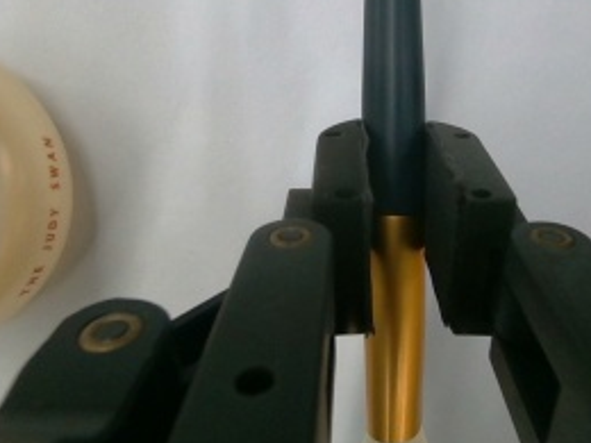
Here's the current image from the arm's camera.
Q1. In three-dimensional space, how far apart are the brush at column 392, row 110 and the spot at column 282, row 328?
A1. roughly 2.5 in

Q2. What's the range from the camera to the brush at column 392, row 110?
A2. I'd say 4.3 in.

Q3. does the spot at column 32, row 248 sit further than 3 in away from the lens
Reply YES or NO.
A3. YES

